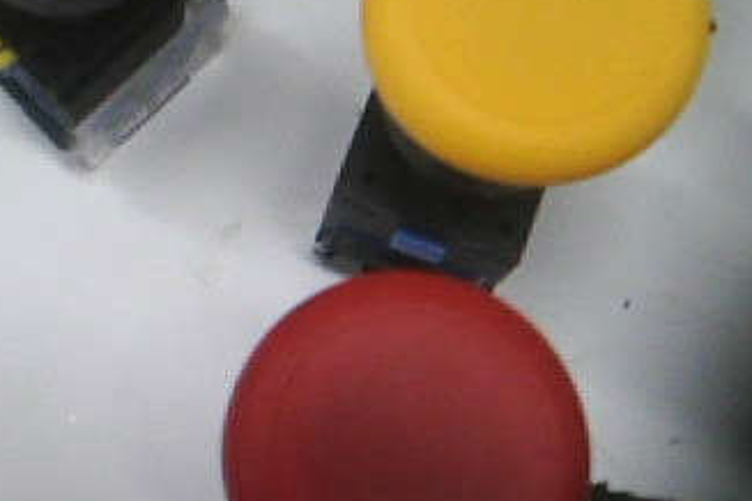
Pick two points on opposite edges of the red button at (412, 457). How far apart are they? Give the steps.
Real span ≈ 3.7 cm
Opposite edges: (224, 457), (587, 457)
Span in pixels = 587 − 224 = 363 px
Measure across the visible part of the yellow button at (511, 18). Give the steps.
Real span ≈ 3.8 cm
Opposite edges: (364, 18), (709, 18)
Span in pixels = 709 − 364 = 345 px
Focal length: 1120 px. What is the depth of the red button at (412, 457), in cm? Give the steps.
Depth = focal length × real span ÷ span in pixels = 1120 × 3.7 ÷ 363 = 11.4 cm
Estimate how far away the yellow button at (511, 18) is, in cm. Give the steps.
Depth = focal length × real span ÷ span in pixels = 1120 × 3.8 ÷ 345 = 12.3 cm
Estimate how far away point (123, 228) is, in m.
0.196
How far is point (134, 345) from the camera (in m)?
0.193
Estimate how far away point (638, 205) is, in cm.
19.9
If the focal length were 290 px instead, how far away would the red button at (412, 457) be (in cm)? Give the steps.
Depth = focal length × real span ÷ span in pixels = 290 × 3.7 ÷ 363 = 3.0 cm
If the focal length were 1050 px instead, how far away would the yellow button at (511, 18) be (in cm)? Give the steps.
Depth = focal length × real span ÷ span in pixels = 1050 × 3.8 ÷ 345 = 11.6 cm
